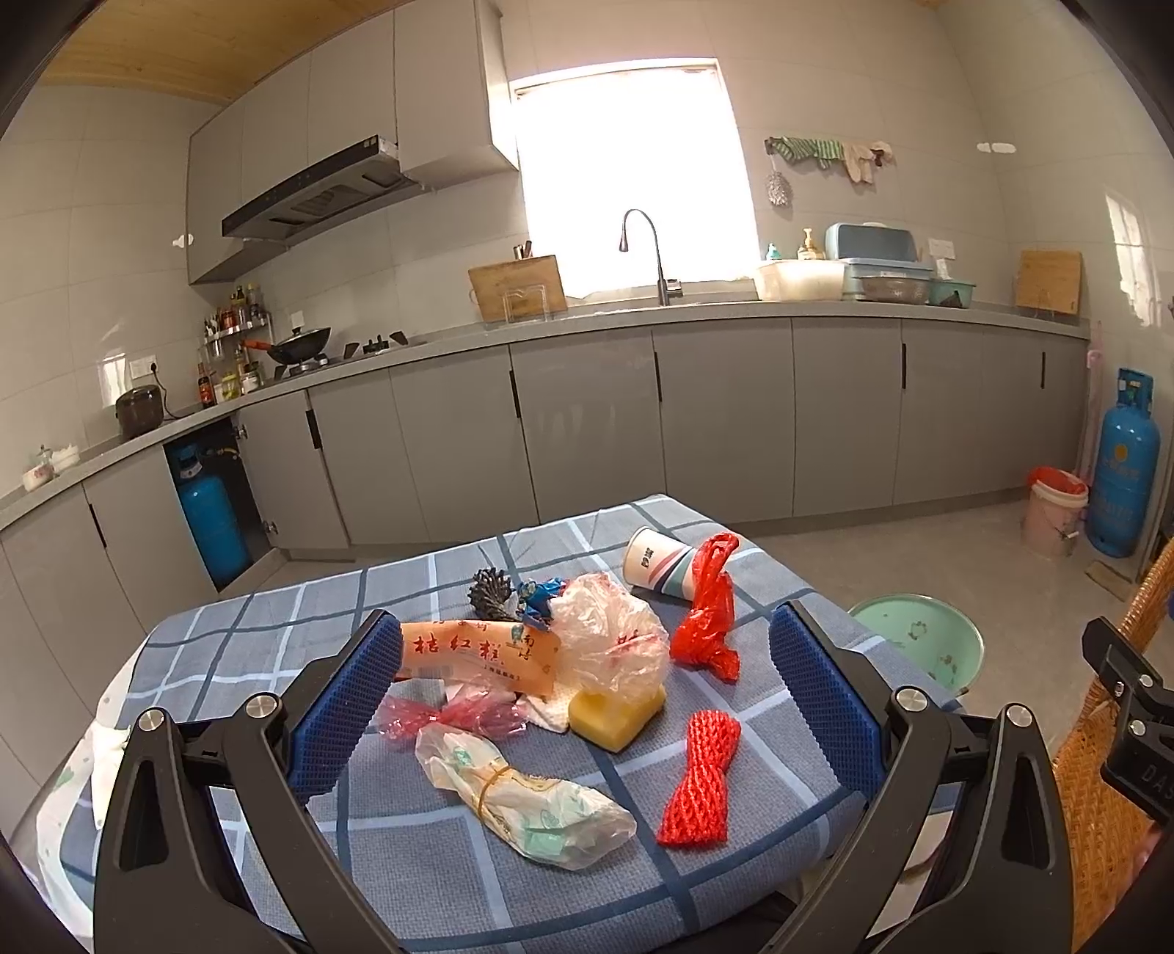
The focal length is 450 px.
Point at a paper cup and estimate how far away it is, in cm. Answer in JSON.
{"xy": [657, 565], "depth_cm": 45.2}
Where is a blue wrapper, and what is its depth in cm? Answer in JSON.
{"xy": [540, 594], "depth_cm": 31.0}
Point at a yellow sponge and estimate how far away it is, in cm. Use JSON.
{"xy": [617, 715], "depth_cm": 29.8}
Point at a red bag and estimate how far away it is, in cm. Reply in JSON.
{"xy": [709, 609], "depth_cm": 36.8}
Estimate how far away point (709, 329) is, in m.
1.22
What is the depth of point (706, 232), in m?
1.59
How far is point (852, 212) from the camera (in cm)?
144.2
